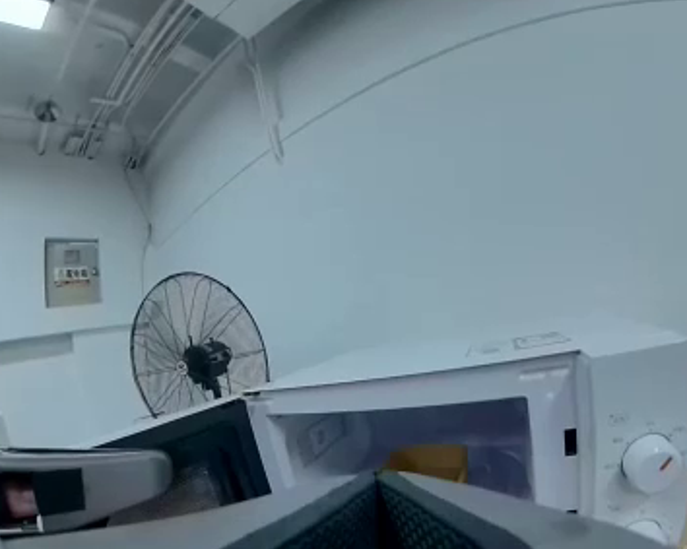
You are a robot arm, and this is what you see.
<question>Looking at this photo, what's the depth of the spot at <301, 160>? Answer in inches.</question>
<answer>61.0 inches.</answer>
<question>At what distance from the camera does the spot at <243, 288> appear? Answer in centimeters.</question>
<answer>176.0 centimeters.</answer>
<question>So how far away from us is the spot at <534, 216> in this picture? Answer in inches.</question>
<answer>35.8 inches.</answer>
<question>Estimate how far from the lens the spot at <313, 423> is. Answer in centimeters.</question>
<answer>41.6 centimeters.</answer>
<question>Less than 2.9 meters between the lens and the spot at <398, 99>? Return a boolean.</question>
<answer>True</answer>
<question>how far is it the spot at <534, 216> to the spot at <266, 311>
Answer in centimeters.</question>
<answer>137.4 centimeters.</answer>
